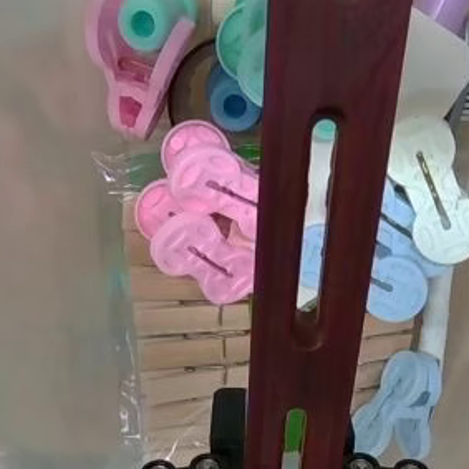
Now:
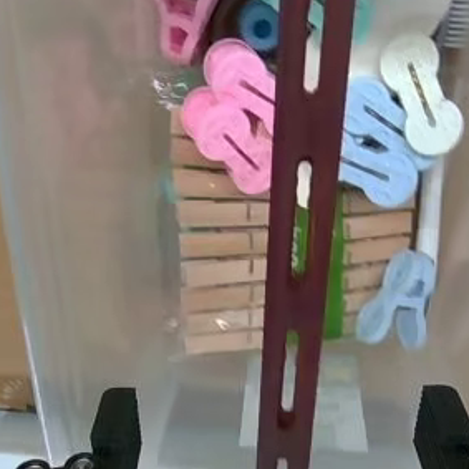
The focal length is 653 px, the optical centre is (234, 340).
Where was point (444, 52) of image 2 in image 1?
[461, 133]
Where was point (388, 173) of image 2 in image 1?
[392, 282]
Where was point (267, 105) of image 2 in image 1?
[242, 205]
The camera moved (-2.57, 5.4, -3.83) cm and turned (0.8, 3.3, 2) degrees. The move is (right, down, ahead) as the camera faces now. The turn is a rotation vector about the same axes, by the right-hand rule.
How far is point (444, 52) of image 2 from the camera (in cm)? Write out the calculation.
In image 1: (461, 133)
Lens distortion: small
Without the rotation = (461, 133) rotated by (-0.8, -3.3, -2) degrees = (412, 140)
Parallax in y = 140 − 52 = 88 px
Pixels from centre = 140 − 340 = -200 px
Depth = (focal length × move down − pixels from centre × move ahead) ÷ parallax = (653 × 5.4 − (-200) × (-3.83)) ÷ 88 = (3526.2 − 766) ÷ 88 = 2760.2 ÷ 88 = 31.4 cm
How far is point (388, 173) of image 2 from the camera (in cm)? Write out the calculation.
In image 1: (392, 282)
Lens distortion: small
Without the rotation = (392, 282) rotated by (-0.8, -3.3, -2) degrees = (351, 287)
Parallax in y = 287 − 173 = 114 px
Pixels from centre = 287 − 340 = -53 px
Depth = (focal length × move down − pixels from centre × move ahead) ÷ parallax = (653 × 5.4 − (-53) × (-3.83)) ÷ 114 = (3526.2 − 202.99) ÷ 114 = 3323.21 ÷ 114 = 29.2 cm
